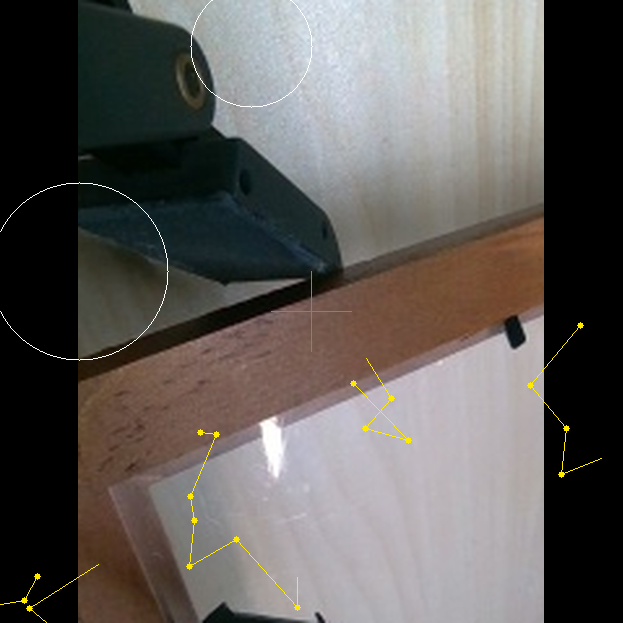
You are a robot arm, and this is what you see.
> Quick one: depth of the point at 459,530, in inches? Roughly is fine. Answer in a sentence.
It's 7 in away.
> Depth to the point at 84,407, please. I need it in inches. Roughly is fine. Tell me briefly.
Close to 3 in.
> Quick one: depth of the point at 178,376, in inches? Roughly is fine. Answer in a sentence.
The point at 178,376 sits about 3 in away.
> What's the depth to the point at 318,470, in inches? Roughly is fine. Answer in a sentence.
Its depth is about 6 in.
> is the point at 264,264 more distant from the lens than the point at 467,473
no
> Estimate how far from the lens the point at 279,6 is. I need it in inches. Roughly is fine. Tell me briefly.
Estimated at 5 in.
